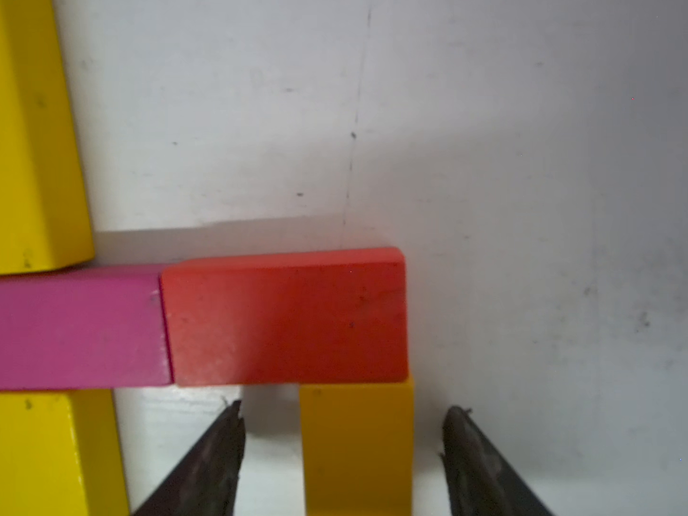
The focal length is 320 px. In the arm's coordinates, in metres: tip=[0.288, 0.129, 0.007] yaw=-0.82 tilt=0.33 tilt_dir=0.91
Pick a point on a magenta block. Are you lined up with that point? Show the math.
Magenta block: pixel (71, 328)
Going straight down, the gripper lands at: (348, 429)
Error right in the picture: about -0.072 m
Error up in the picture: about 0.031 m
Picture right, in the arm's axes = (cos(yaw), sin(yaw)) = (cos(-0.82), sin(-0.82)) = (0.682, -0.731)
Picture up, in the arm's axes = (-sin(yaw), cos(yaw)) = (0.731, 0.682)
Move = error right * picture right + error up * picture up = -0.072 * (0.682, -0.731) + 0.031 * (0.731, 0.682) = (-0.026, 0.074) m
New position = tip + move = (0.288, 0.129) + (-0.026, 0.074) = (0.262, 0.203) m
Distance to move = sqrt((-0.026)^2 + 0.074^2) = 0.078 m
Lined up (within 0.02 m)? 0.078 >= 0.02, so no
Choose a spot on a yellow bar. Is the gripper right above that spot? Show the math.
Yellow bar: pixel (48, 433)
Going straight down, the gripper lands at: (348, 429)
Error right in the picture: about -0.083 m
Error up in the picture: about 0.002 m
Picture right, in the arm's axes = (cos(yaw), sin(yaw)) = (cos(-0.82), sin(-0.82)) = (0.682, -0.731)
Picture up, in the arm's axes = (-sin(yaw), cos(yaw)) = (0.731, 0.682)
Move = error right * picture right + error up * picture up = -0.083 * (0.682, -0.731) + 0.002 * (0.731, 0.682) = (-0.055, 0.062) m
New position = tip + move = (0.288, 0.129) + (-0.055, 0.062) = (0.233, 0.191) m
Distance to move = sqrt((-0.055)^2 + 0.062^2) = 0.083 m
Lined up (within 0.02 m)? 0.083 >= 0.02, so no
